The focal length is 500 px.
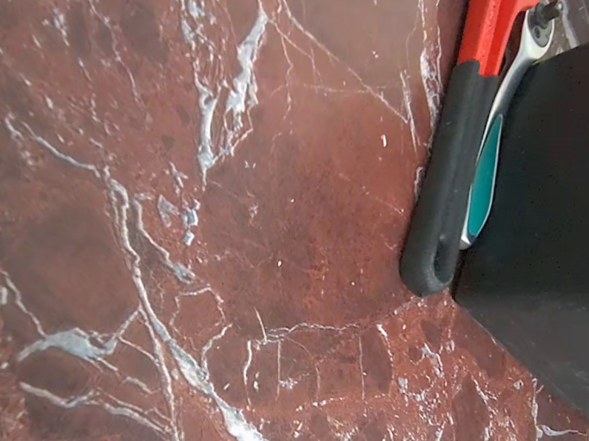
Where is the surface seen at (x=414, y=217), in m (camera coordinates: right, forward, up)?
(0.053, 0.244, 0.000)

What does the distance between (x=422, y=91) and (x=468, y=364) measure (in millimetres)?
130

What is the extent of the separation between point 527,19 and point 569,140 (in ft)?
0.253

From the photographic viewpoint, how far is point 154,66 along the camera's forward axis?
0.546ft

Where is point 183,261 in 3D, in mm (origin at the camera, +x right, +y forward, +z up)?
(-38, 164, -13)

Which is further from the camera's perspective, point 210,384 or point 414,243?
point 414,243

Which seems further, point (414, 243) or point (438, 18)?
point (438, 18)

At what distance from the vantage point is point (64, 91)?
5.71 inches

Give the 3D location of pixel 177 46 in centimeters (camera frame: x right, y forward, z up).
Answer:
(-4.1, 17.4, 5.4)

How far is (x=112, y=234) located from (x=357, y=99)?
0.127 metres

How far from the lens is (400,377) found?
0.231m

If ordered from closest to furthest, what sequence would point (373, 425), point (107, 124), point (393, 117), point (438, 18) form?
point (107, 124), point (373, 425), point (393, 117), point (438, 18)

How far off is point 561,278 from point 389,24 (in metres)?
0.128

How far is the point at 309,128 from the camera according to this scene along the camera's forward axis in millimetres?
210

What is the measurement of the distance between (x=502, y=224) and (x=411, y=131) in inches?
2.40

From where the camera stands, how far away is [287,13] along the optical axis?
20.9 cm

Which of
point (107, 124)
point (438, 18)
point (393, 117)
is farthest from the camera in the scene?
point (438, 18)

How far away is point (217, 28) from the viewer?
0.610 ft

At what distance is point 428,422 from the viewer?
0.241 meters

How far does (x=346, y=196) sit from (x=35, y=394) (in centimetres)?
14.3

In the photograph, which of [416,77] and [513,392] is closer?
[416,77]

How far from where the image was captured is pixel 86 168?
147 millimetres

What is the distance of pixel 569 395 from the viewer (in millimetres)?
297
